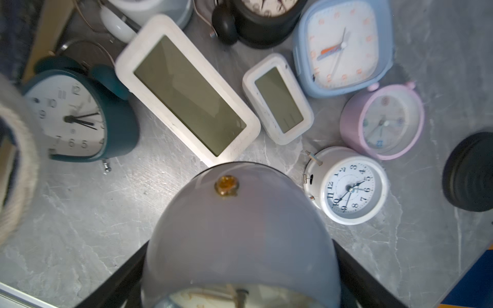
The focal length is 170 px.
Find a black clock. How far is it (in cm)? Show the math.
Pixel: (259, 22)
Opposite edges: (212, 24), (295, 24)
Size in the image = 295 - 212 = 83 px
Physical size ≈ 8.6 cm
Depth = focal length × physical size / size in the image = 170 × 8.6 / 83 = 17.6 cm
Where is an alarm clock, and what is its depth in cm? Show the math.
Pixel: (343, 50)
Opposite edges: (293, 48), (392, 48)
Size in the image = 392 - 293 = 99 px
Physical size ≈ 10.1 cm
Depth = focal length × physical size / size in the image = 170 × 10.1 / 99 = 17.3 cm
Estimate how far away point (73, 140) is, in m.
0.17
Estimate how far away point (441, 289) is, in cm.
30.3
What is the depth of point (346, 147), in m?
0.23
